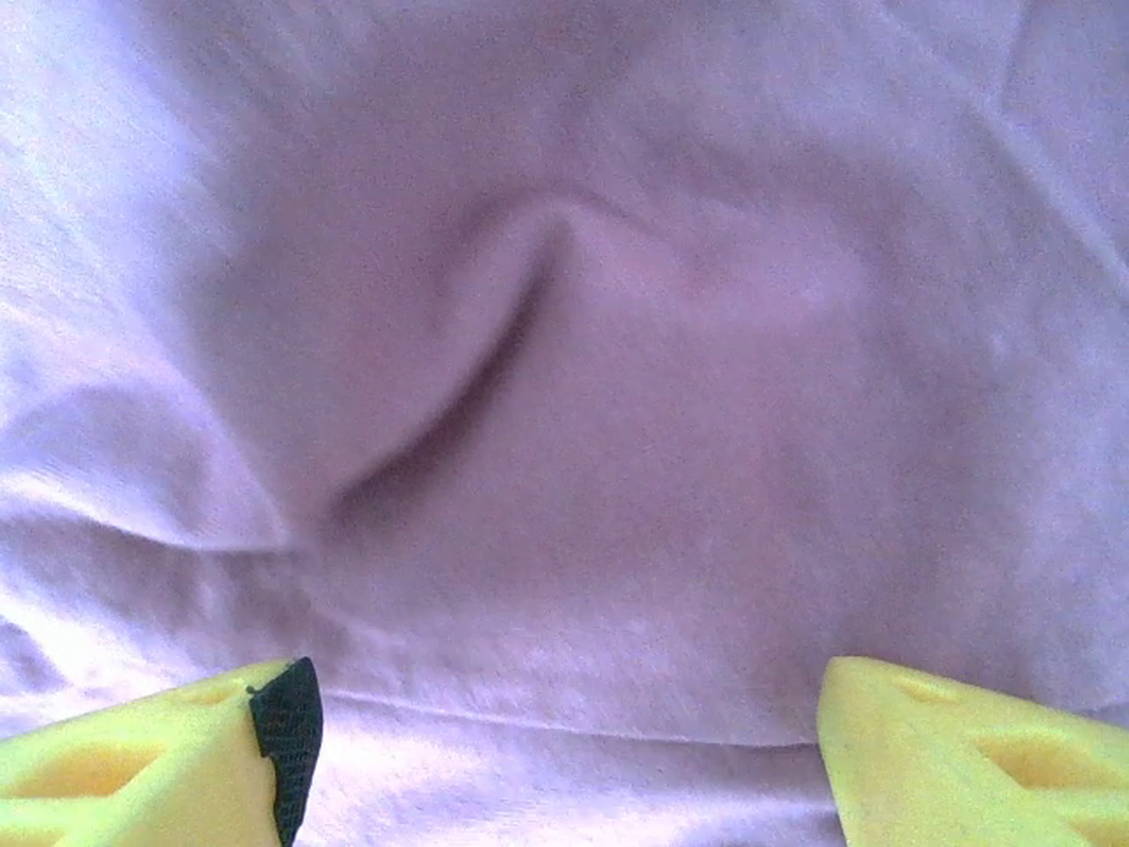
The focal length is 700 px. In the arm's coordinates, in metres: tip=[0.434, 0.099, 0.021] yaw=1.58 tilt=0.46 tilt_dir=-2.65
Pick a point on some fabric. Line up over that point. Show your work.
Fabric: pixel (570, 371)
Going straight down, the gripper lands at: (585, 663)
Error right in the image: about -0.002 m
Error up in the image: about 0.044 m
Image right, in the arm's axes = (cos(yaw), sin(yaw)) = (cos(1.58), sin(1.58)) = (-0.009, 1.000)
Image up, in the arm's axes = (-sin(yaw), cos(yaw)) = (-1.000, -0.009)
Move = error right * image right + error up * image up = -0.002 * (-0.009, 1.000) + 0.044 * (-1.000, -0.009) = (-0.044, -0.002) m
Target = tip + move = (0.434, 0.099) + (-0.044, -0.002) = (0.390, 0.097) m
Distance to move = sqrt((-0.044)^2 + (-0.002)^2) = 0.044 m
Lined up already (within 0.02 m)? 0.044 >= 0.02, so no
